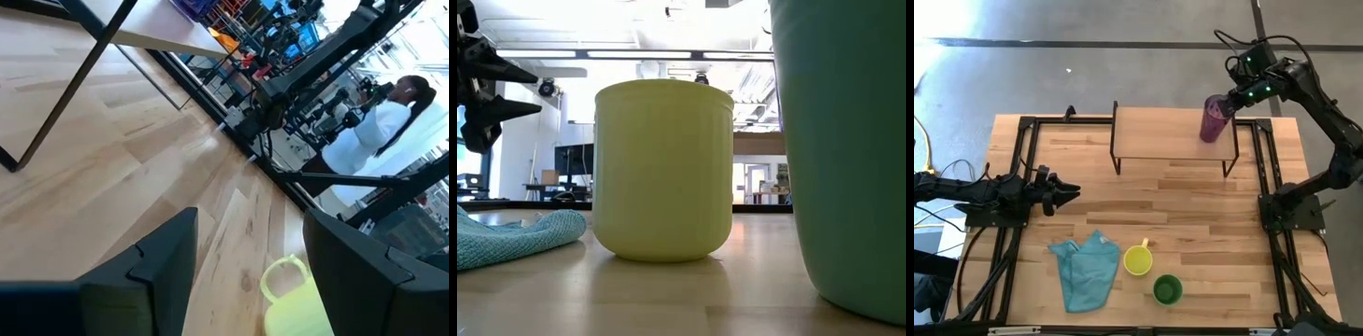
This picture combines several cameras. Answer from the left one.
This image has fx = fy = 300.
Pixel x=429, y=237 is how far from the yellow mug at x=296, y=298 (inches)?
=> 110.2 inches or so.
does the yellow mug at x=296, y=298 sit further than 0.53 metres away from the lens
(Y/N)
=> N
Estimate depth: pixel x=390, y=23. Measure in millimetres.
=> 621 millimetres from the camera.
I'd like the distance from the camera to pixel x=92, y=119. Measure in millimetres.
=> 378 millimetres.
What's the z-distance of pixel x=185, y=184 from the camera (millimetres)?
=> 436 millimetres from the camera.
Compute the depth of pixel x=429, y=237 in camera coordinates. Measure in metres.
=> That's 2.530 metres.
